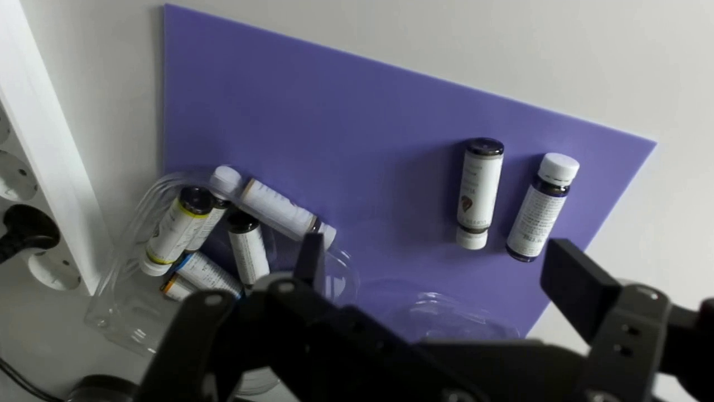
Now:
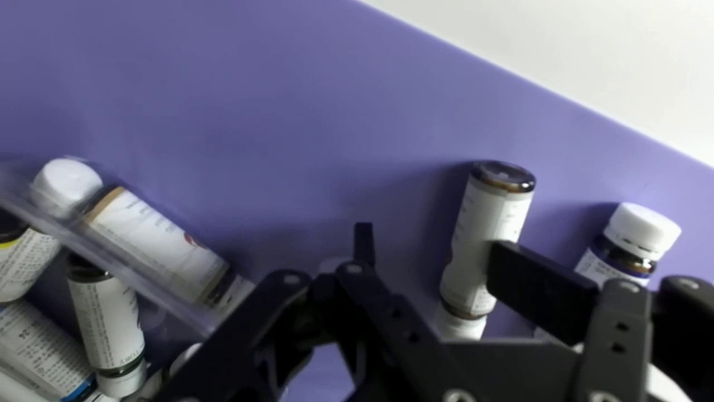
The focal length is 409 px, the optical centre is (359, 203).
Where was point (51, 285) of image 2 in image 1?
[215, 239]
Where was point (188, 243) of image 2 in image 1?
[293, 206]
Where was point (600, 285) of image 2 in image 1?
[537, 204]
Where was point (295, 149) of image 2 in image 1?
[348, 145]
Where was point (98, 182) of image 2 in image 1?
[240, 177]
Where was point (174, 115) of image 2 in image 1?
[278, 133]
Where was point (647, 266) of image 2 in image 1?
[562, 189]
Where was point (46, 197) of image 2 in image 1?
[219, 187]
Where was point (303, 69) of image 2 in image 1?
[348, 99]
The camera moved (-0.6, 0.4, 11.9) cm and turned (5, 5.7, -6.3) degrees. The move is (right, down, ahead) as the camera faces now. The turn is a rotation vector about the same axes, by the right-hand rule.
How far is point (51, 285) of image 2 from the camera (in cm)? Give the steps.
In image 1: (215, 239)
Lens distortion: small
With the camera's turn undone = (215, 239) rotated by (-5, -5.7, 6.3) degrees = (160, 258)
Disparity in x = 160 - 51 = 109 px
Pixels from centre = 160 - 359 = -199 px
Depth = (focal length × move right - pixels from centre × move ahead) / disparity = (409 × (-0.6) - (-199) × 11.9) / 109 = (-245.4 - (-2368.1)) / 109 = 2122.7 / 109 = 19.5 cm
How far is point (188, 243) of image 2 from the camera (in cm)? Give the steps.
In image 1: (293, 206)
Lens distortion: small
With the camera's turn undone = (293, 206) rotated by (-5, -5.7, 6.3) degrees = (248, 232)
Disparity in x = 248 - 188 = 60 px
Pixels from centre = 248 - 359 = -111 px
Depth = (focal length × move right - pixels from centre × move ahead) / disparity = (409 × (-0.6) - (-111) × 11.9) / 60 = (-245.4 - (-1320.9)) / 60 = 1075.5 / 60 = 17.9 cm
